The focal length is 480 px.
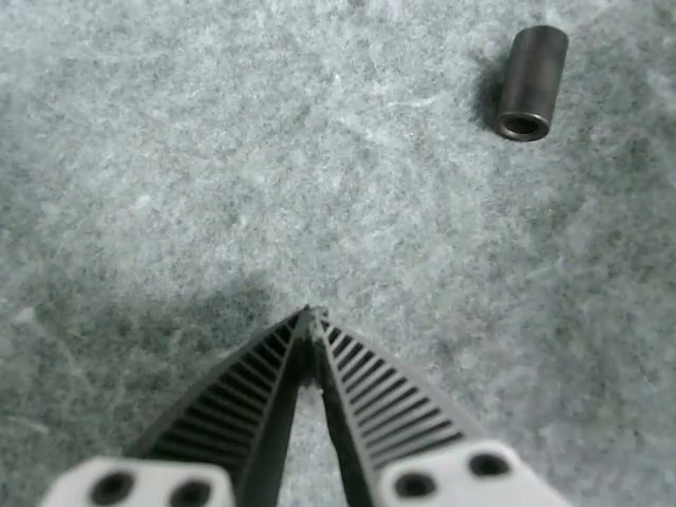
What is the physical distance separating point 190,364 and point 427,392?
0.281 ft

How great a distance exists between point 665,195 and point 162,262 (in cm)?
16.5

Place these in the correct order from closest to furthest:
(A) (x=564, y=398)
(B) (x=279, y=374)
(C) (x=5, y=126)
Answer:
(B) (x=279, y=374)
(A) (x=564, y=398)
(C) (x=5, y=126)

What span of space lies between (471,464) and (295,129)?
0.123m

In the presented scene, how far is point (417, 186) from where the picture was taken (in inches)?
6.22

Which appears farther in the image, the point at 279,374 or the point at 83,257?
the point at 83,257

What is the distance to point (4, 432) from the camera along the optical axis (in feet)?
0.471

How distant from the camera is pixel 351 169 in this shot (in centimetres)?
16.0

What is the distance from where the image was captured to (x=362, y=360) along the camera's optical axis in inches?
3.95

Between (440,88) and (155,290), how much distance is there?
0.117 meters

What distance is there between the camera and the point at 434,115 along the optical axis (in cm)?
16.3

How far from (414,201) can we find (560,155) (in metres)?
0.051

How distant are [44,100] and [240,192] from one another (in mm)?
78

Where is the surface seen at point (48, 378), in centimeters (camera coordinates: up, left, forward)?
(-3.9, 8.9, 14.7)

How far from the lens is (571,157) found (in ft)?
0.522

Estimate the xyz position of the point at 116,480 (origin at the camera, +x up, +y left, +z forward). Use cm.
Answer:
(-3.3, 3.2, 6.9)

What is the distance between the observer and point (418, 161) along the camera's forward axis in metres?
0.160

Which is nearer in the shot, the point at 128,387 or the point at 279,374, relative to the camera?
the point at 279,374

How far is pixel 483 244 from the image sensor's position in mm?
154

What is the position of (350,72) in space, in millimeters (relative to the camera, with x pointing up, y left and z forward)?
(63, -4, 167)

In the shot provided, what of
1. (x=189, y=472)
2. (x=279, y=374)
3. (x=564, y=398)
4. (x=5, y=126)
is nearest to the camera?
(x=189, y=472)

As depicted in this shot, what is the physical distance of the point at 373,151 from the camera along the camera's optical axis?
0.528 ft

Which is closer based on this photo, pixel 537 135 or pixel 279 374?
pixel 279 374
